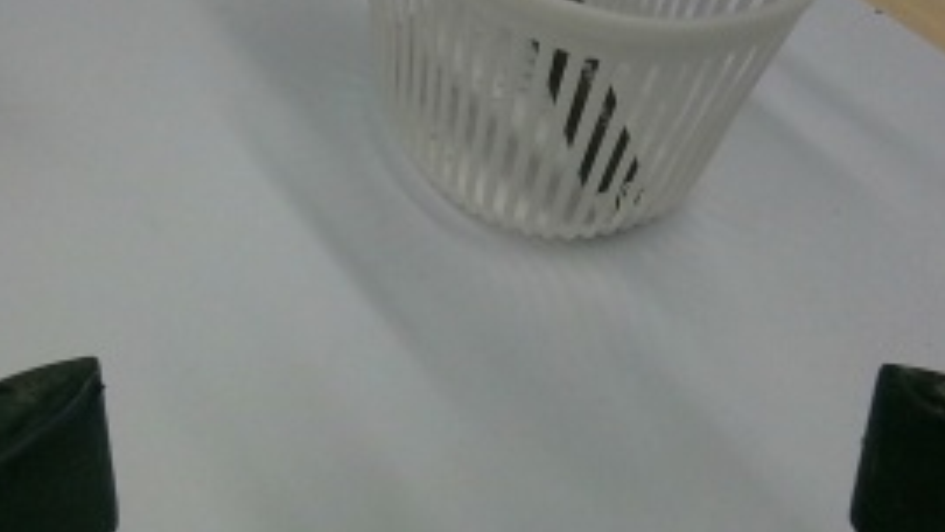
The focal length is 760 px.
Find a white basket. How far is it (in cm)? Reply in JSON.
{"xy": [561, 103], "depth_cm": 19.9}
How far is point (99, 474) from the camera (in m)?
0.07
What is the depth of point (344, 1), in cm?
31.2
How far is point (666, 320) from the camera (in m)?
0.24
